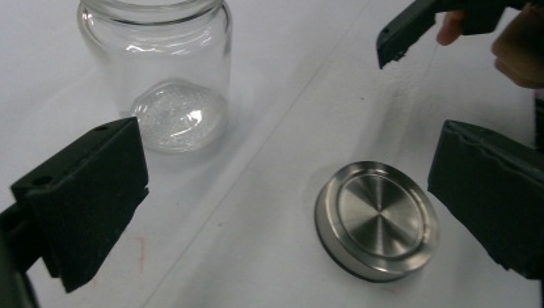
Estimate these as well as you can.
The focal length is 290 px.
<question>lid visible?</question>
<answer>yes</answer>
